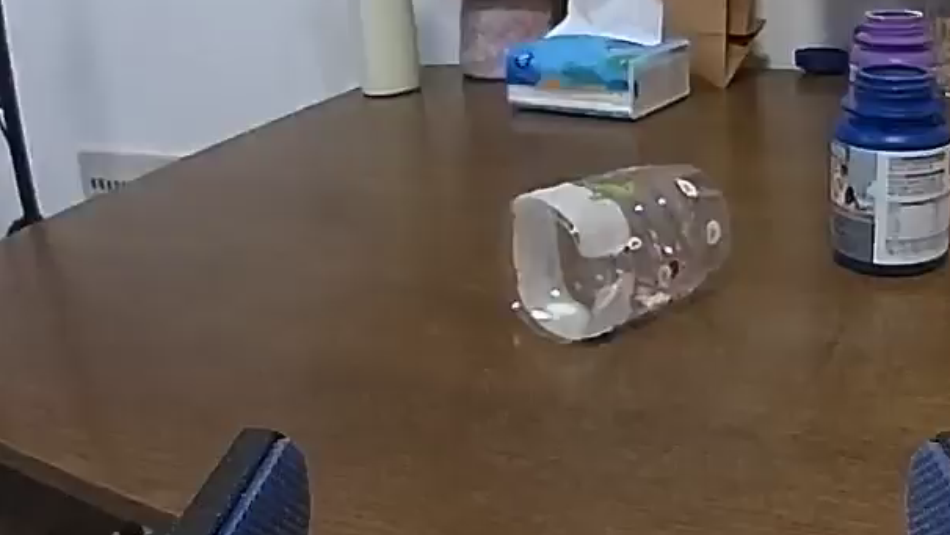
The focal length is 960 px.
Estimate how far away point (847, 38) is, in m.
0.962
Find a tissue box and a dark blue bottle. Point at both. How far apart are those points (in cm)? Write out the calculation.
Tissue box: at (565, 72), depth ≈ 81.7 cm
Dark blue bottle: at (897, 137), depth ≈ 45.0 cm
Gap in the image plane ≈ 18.9 cm
Depth gap = 81.7 − 45.0 = 36.7 cm
Straight-line distance = √(gap in the image plane² + depth gap²) = √(18.9² + 36.7²) = 41.3 cm
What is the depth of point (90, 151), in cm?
147.1
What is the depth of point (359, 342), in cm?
43.4
